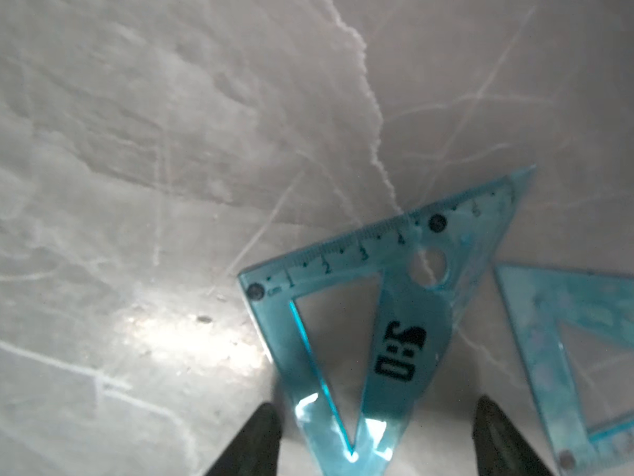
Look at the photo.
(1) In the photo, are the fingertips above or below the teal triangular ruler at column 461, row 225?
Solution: In the photo, the fingertips are below the teal triangular ruler at column 461, row 225.
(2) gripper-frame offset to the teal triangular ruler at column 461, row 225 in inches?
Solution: About 0.9 in right, 1.8 in up and 0.7 in forward.
